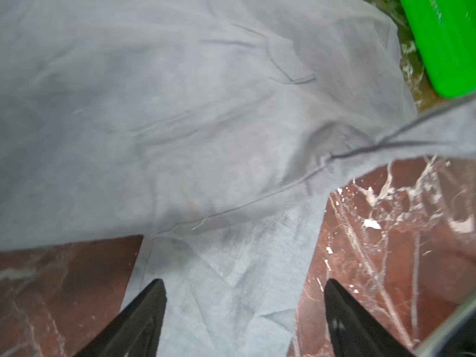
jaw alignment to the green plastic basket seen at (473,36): Right: 12.4in, up: 5.0in.
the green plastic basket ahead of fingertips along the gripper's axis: 10.2in.
